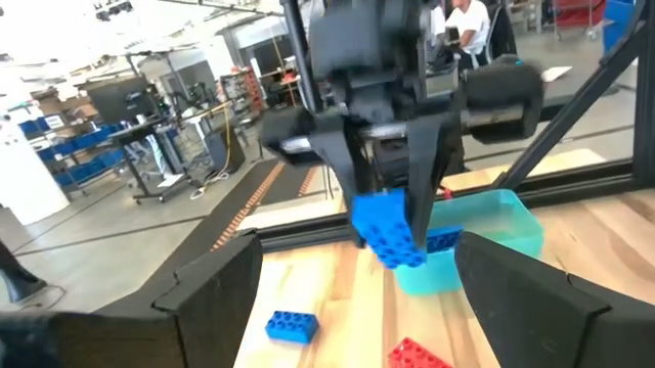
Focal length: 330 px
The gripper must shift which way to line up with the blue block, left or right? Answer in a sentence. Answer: That's left.
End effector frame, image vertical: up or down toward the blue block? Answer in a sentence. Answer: I'd say down.
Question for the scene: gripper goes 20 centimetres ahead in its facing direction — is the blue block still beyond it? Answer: Yes
